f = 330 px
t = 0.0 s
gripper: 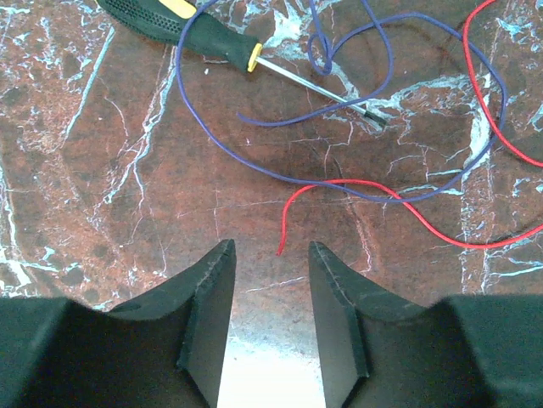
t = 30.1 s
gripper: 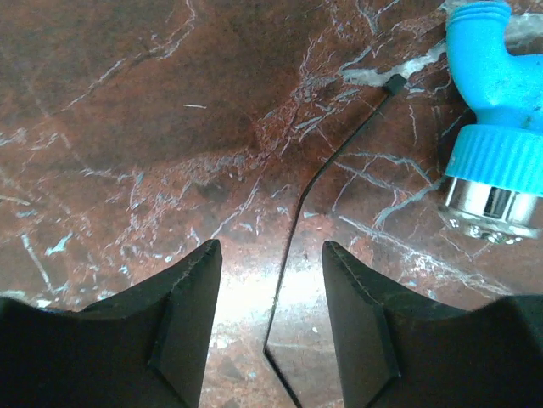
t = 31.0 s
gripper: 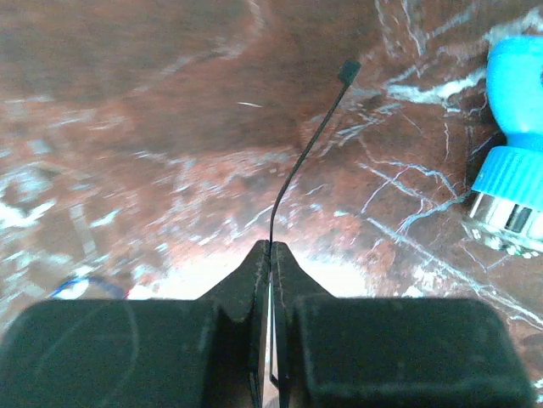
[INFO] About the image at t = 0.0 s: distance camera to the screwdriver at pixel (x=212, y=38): 15.9 cm
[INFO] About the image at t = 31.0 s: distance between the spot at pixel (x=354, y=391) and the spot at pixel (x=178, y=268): 18.6 cm
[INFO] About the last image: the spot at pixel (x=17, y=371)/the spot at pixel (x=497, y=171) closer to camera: the spot at pixel (x=17, y=371)
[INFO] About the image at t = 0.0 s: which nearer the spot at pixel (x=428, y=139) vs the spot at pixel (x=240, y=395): the spot at pixel (x=428, y=139)
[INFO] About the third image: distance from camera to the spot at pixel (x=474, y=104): 15.2 cm
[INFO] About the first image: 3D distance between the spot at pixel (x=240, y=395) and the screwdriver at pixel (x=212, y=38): 20.0 cm
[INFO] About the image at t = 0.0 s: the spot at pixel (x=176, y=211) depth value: 18.9 cm
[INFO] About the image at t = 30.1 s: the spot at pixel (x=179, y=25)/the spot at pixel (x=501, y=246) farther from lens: the spot at pixel (x=501, y=246)
